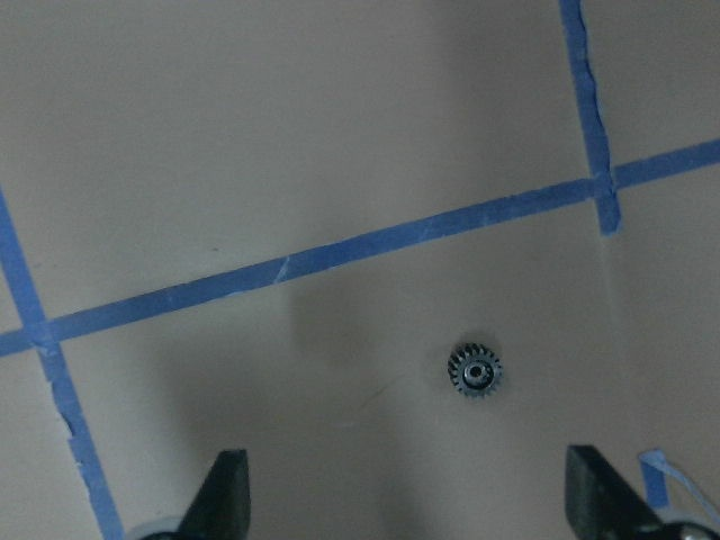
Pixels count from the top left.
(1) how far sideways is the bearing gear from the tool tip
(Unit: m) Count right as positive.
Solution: +0.035
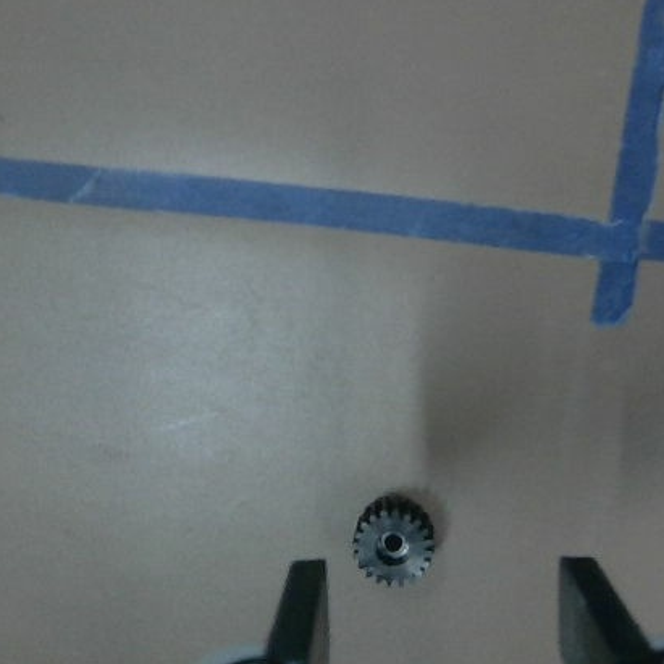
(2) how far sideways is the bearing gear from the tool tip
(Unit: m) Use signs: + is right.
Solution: -0.010
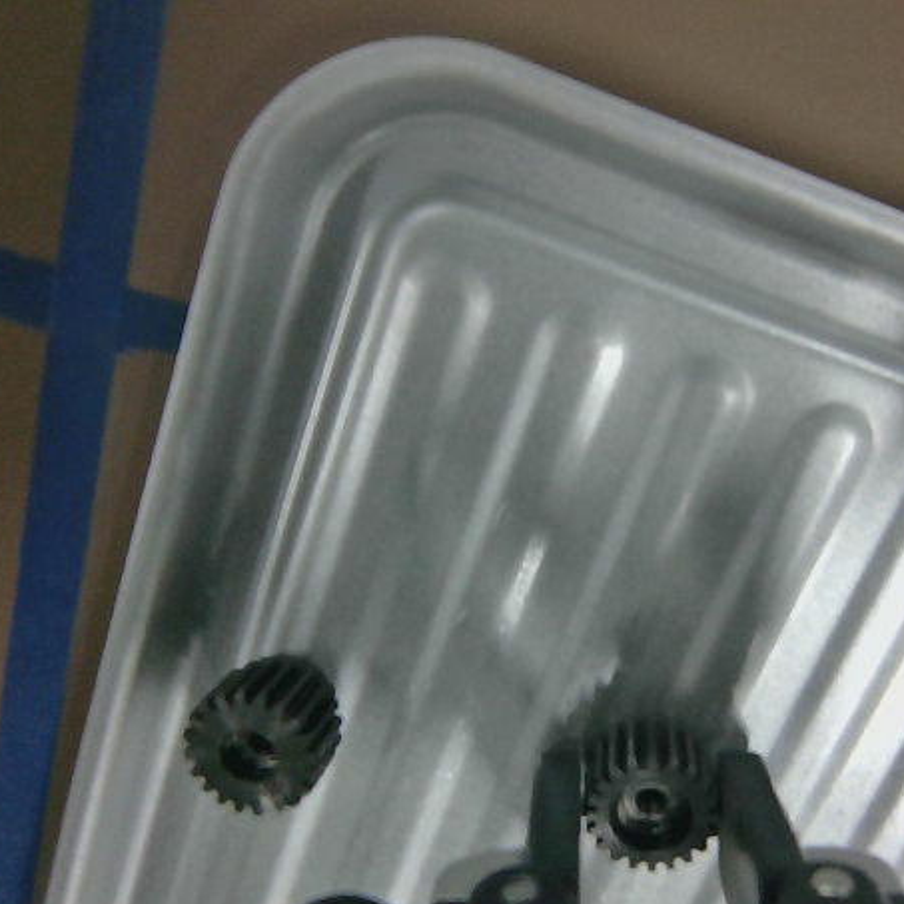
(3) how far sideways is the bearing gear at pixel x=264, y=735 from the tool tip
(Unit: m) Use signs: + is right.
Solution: -0.059
